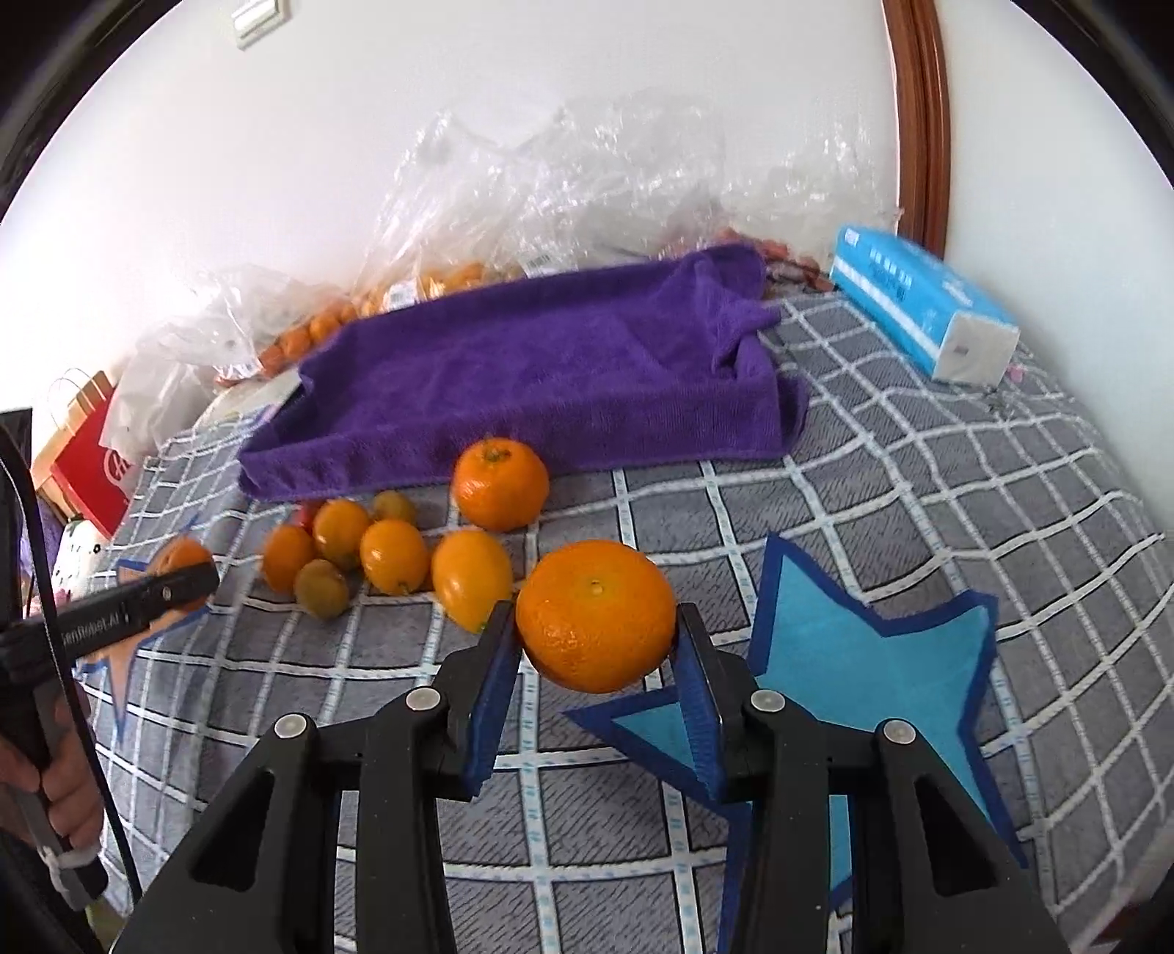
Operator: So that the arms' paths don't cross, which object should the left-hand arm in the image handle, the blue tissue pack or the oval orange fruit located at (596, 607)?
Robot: the oval orange fruit
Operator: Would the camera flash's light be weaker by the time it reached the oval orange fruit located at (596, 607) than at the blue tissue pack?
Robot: no
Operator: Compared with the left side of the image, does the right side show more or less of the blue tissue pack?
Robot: more
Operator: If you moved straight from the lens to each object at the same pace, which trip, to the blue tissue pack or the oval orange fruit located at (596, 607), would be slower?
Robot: the blue tissue pack
